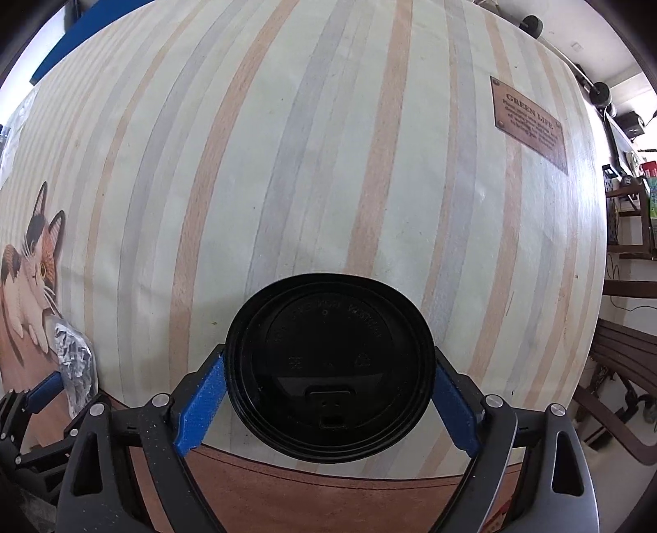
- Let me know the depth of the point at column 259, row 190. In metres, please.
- 0.149 m
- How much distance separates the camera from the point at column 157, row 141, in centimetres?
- 14.4 cm
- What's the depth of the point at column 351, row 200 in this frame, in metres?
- 0.151 m
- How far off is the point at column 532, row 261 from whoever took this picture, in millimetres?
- 152 mm
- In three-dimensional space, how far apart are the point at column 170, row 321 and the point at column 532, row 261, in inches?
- 11.1 in
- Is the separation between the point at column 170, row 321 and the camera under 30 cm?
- yes
